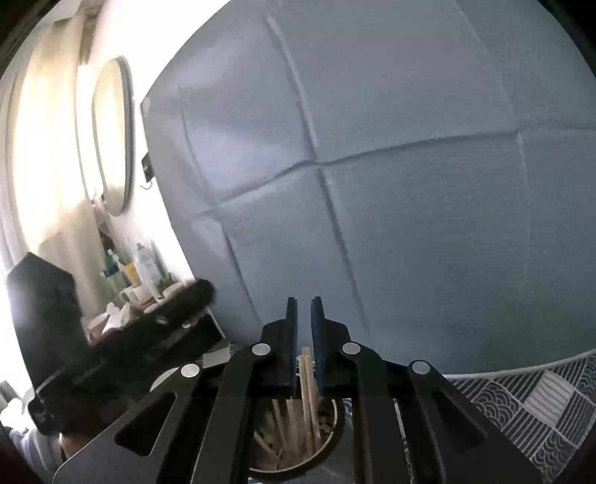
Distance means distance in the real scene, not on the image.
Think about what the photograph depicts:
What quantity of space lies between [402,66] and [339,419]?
0.969ft

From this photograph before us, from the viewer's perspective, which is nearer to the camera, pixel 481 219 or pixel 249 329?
pixel 481 219

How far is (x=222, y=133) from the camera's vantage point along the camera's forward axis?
27.9cm

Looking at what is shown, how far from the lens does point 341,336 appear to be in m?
0.092

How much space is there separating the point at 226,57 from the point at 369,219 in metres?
0.291

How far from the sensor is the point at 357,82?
0.171 metres

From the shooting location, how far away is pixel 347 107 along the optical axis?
0.187 meters

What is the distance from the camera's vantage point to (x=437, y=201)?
17.9 centimetres

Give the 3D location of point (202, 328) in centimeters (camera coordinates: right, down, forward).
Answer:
(-23.3, 20.0, 51.3)

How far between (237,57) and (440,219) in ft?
1.021

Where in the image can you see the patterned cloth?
(539, 402)

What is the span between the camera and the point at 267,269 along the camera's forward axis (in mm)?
340

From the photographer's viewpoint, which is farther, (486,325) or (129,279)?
(129,279)

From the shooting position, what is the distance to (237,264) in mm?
378

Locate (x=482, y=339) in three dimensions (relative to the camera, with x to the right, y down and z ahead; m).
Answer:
(0.232, 0.114, 0.198)

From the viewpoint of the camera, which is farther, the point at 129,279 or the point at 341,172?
the point at 129,279

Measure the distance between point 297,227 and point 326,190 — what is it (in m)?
0.063

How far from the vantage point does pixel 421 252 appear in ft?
0.680
